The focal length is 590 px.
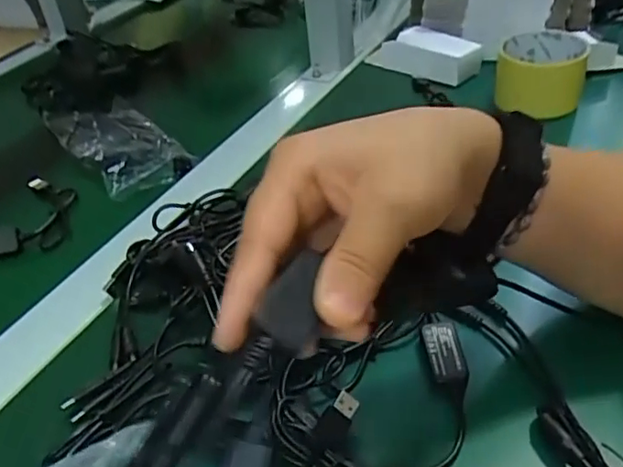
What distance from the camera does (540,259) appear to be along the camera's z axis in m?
0.332

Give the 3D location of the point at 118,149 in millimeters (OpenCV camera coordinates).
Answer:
(-196, -85, 605)

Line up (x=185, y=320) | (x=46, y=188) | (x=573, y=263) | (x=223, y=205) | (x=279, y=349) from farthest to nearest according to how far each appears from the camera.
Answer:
(x=46, y=188) > (x=223, y=205) > (x=185, y=320) > (x=573, y=263) > (x=279, y=349)

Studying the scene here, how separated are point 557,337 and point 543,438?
0.240 feet

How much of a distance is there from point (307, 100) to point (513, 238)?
439 mm

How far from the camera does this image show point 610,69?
62.1cm

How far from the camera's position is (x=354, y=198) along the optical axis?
0.217 m

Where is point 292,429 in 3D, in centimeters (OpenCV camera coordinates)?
(-1.0, 10.5, 31.8)

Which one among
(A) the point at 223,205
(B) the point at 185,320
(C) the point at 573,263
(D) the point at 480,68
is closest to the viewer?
(C) the point at 573,263

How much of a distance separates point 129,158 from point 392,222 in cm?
44.2

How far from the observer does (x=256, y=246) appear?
0.214 m

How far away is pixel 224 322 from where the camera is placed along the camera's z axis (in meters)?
0.208

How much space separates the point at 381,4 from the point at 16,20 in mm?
593

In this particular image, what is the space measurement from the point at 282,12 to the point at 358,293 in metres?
0.855

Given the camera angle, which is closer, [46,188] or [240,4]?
[46,188]

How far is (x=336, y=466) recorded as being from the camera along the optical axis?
307 mm

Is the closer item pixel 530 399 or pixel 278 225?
pixel 278 225

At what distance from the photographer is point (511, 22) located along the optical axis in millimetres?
699

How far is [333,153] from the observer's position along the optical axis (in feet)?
0.724

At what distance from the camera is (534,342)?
0.369 meters

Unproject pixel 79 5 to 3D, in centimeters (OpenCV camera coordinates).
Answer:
(-35.9, -35.3, 91.7)

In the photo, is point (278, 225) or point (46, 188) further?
point (46, 188)

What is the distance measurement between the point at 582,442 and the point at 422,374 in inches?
3.51
